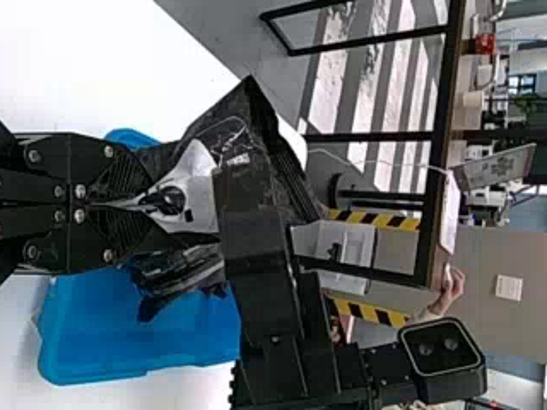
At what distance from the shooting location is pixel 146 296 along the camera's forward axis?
0.421 metres

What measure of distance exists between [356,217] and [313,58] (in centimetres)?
115.5

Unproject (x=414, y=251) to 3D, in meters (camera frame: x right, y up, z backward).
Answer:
(0.919, -0.306, -2.417)

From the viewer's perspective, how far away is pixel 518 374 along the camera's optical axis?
589.1 centimetres

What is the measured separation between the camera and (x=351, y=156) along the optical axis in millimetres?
3127

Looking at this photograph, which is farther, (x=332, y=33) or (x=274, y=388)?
(x=332, y=33)

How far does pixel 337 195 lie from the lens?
2915 mm

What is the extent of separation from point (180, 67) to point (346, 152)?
2.662 meters

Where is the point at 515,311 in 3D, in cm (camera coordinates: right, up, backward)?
(134.5, -59.5, -205.3)

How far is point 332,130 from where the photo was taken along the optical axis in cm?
272.9

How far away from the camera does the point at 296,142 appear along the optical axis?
76.5 centimetres

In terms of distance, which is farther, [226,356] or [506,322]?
[506,322]

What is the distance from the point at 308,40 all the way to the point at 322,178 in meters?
0.953

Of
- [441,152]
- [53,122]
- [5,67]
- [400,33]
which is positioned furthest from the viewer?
[400,33]

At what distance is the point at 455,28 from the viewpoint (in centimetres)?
129.4

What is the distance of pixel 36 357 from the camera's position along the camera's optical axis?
36.8 cm

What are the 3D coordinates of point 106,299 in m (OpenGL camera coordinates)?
(-0.192, -0.109, -0.423)

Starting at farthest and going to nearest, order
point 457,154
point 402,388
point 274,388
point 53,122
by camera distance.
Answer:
point 457,154, point 53,122, point 402,388, point 274,388

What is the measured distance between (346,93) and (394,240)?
120.2cm

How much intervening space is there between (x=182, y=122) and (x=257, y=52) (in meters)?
1.541

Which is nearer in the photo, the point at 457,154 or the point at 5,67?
the point at 5,67

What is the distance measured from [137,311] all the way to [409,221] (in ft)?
7.966

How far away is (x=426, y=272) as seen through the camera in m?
1.154
